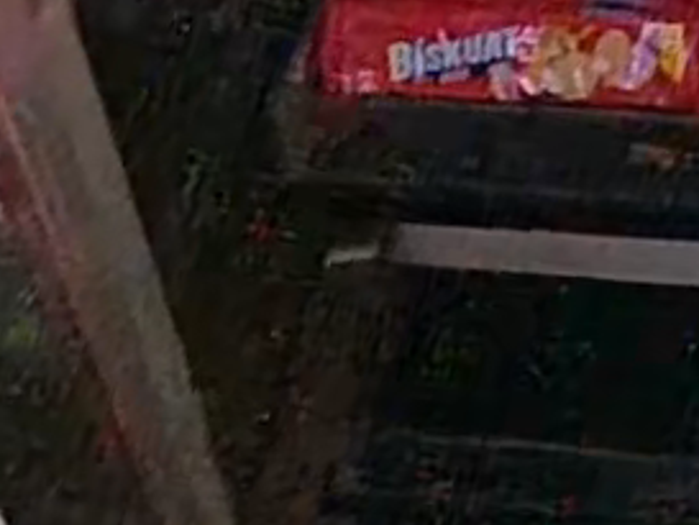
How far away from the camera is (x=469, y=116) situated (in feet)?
2.41

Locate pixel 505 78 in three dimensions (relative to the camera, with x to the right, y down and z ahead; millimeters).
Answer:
(75, -89, 722)

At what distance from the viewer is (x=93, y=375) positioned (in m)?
0.75

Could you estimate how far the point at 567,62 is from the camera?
71.4cm

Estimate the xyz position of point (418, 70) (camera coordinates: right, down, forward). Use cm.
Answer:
(3.3, -9.3, 72.9)

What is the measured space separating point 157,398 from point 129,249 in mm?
93

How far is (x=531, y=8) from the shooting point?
724 millimetres

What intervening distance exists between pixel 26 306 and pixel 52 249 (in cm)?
3.4

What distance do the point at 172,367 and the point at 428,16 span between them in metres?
0.22

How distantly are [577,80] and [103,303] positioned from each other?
0.25 metres

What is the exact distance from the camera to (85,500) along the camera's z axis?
77.5 centimetres

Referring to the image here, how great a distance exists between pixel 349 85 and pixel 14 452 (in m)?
0.24

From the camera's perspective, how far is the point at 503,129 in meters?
0.74

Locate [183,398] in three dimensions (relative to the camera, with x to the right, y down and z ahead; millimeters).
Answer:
(-83, 68, 783)

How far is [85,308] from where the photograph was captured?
0.73 metres

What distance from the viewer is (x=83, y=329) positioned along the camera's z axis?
73.7cm

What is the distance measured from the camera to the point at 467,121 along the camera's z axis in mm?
735

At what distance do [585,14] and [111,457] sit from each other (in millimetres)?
322
